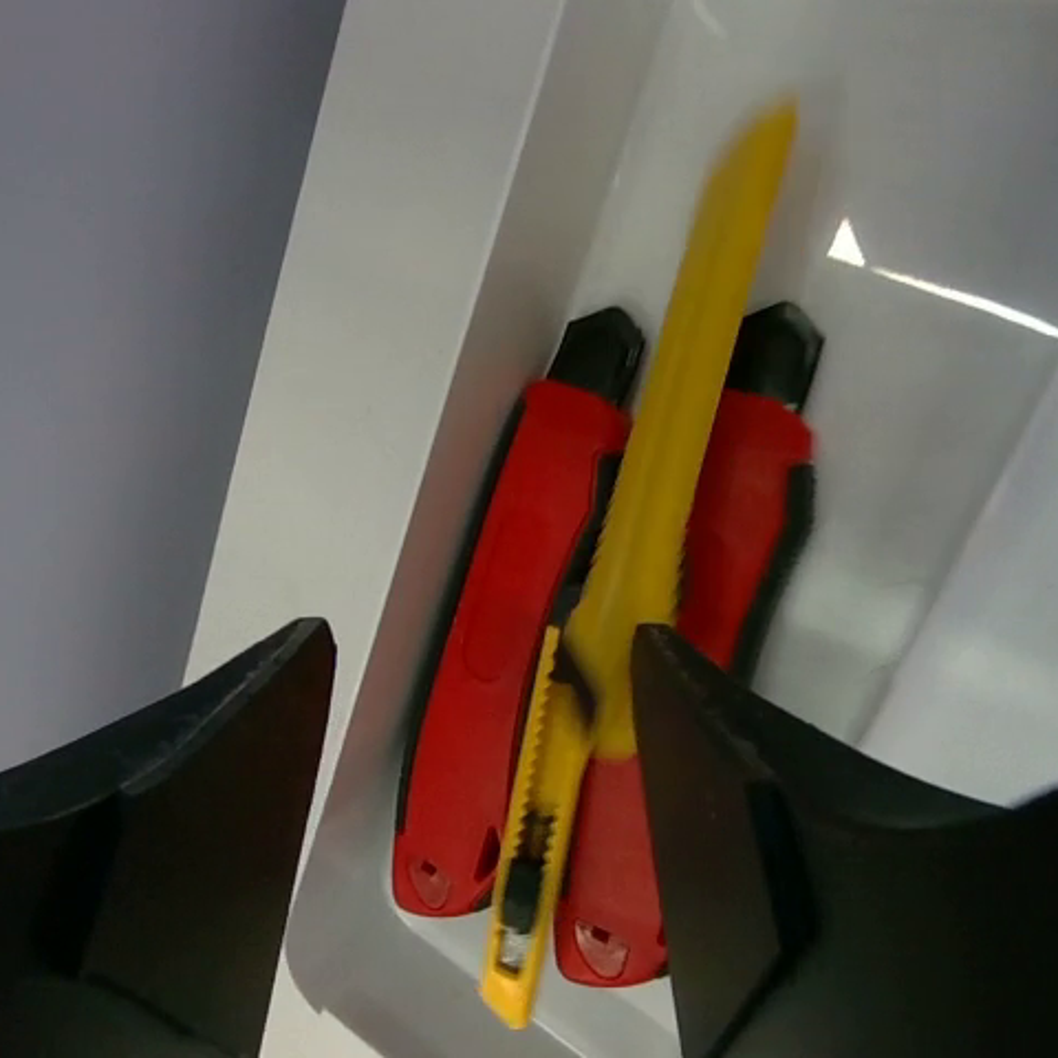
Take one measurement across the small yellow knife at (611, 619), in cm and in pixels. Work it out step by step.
Physical size ≈ 20.5 cm
Opposite edges: (493, 1007), (766, 114)
Apparent size = √((766 - 493)² + (1007 - 114)²) = 934 px
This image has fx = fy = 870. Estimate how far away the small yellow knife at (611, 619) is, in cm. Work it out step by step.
Distance from the camera = focal length × physical size / apparent size = 870 × 20.5 / 934 = 19.1 cm
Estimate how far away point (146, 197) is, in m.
0.237
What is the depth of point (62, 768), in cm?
8.3
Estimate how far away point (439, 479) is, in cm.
19.2
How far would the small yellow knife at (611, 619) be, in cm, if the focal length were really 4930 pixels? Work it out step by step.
Distance from the camera = focal length × physical size / apparent size = 4930 × 20.5 / 934 = 108.2 cm
